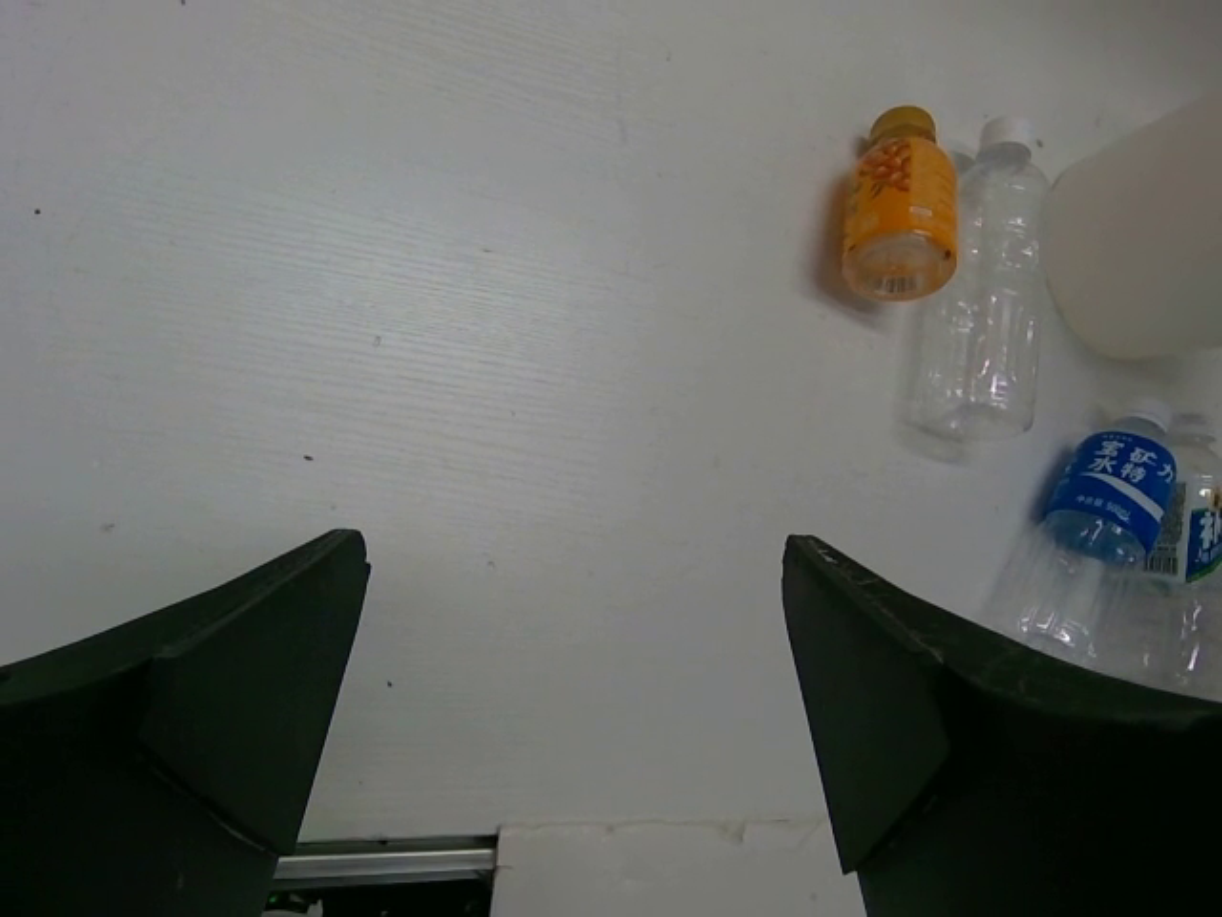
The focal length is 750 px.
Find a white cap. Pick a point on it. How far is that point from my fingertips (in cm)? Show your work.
Where the fingertips would meet: at (569, 550), depth ≈ 14.9 cm
White cap: at (1003, 128), depth ≈ 48.2 cm
Ahead = object depth − fingertip depth = 48.2 − 14.9 = 33.3 cm
Right of the fingertips ≈ 27.0 cm
Down from the fingertips ≈ -23.5 cm
Straight-line distance = √(ahead² + right² + down²) = √(33.3² + 27.0² + (-23.5)²) = 48.9 cm
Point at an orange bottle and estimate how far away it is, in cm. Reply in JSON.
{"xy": [902, 234], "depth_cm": 40.8}
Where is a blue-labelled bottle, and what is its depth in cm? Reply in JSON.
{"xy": [1072, 574], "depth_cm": 53.0}
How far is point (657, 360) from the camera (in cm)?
42.2
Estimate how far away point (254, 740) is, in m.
0.10
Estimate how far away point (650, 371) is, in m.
0.42
